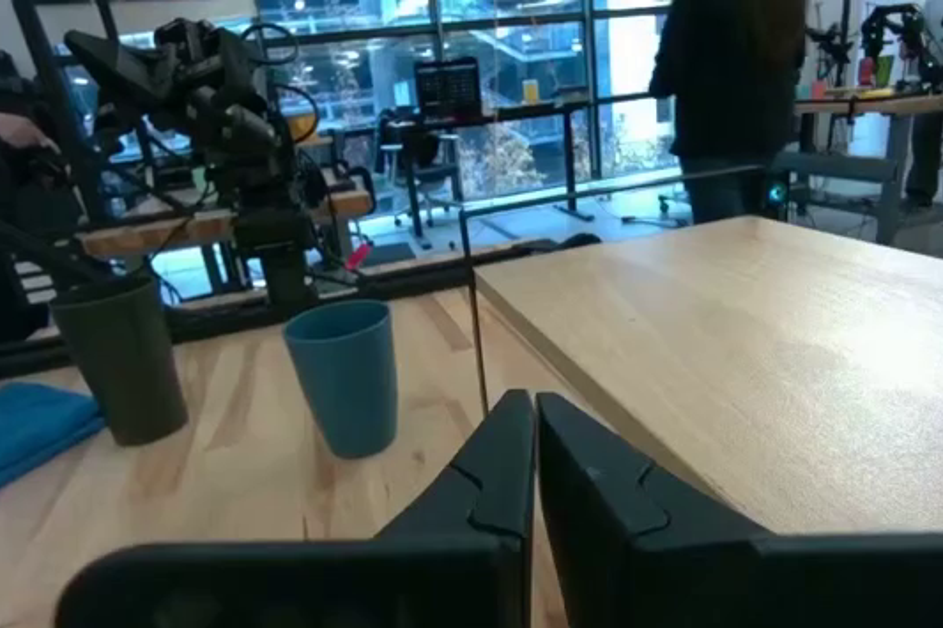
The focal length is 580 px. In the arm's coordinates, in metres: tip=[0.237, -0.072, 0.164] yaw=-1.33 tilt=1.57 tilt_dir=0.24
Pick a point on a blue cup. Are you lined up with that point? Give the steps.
Blue cup: pixel (349, 382)
Going straight down, the gripper lands at: (555, 558)
Gap right in the picture ≈ -0.119 m
Gap up in the picture ≈ 0.262 m
Picture right, in the arm's axes = (cos(yaw), sin(yaw)) = (cos(-1.33), sin(-1.33)) = (0.238, -0.971)
Picture up, in the arm's axes = (-sin(yaw), cos(yaw)) = (0.971, 0.238)
Move = gap right · picture right + gap up · picture up = -0.119 · (0.238, -0.971) + 0.262 · (0.971, 0.238) = (0.226, 0.178) m
New position = tip + move = (0.237, -0.072) + (0.226, 0.178) = (0.463, 0.106) m
Length of the move = √(0.226² + 0.178²) = 0.288 m
Lined up (within 0.02 m)? 0.288 ≥ 0.02, so no
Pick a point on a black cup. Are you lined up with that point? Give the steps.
Black cup: pixel (110, 321)
Going straight down, the gripper lands at: (555, 558)
Gap right in the picture ≈ -0.309 m
Gap up in the picture ≈ 0.314 m
Picture right, in the arm's axes = (cos(yaw), sin(yaw)) = (cos(-1.33), sin(-1.33)) = (0.238, -0.971)
Picture up, in the arm's axes = (-sin(yaw), cos(yaw)) = (0.971, 0.238)
Move = gap right · picture right + gap up · picture up = -0.309 · (0.238, -0.971) + 0.314 · (0.971, 0.238) = (0.231, 0.375) m
New position = tip + move = (0.237, -0.072) + (0.231, 0.375) = (0.468, 0.303) m
Length of the move = √(0.231² + 0.375²) = 0.440 m
Lined up (within 0.02 m)? 0.440 ≥ 0.02, so no
